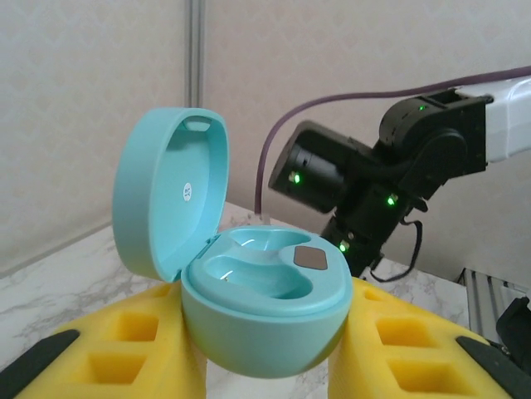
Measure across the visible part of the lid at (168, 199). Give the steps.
True span ≈ 3.7 cm
Opposite edges: (157, 278), (181, 108)
Span in pixels = √((181 - 157)² + (278 - 108)²) = 172 px
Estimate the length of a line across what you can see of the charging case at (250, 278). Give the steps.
True span ≈ 6.0 cm
Opposite edges: (127, 140), (323, 359)
Span in pixels = √((323 - 127)² + (359 - 140)²) = 294 px
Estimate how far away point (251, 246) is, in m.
0.101
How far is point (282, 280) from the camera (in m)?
0.077
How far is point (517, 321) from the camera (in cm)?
38.2
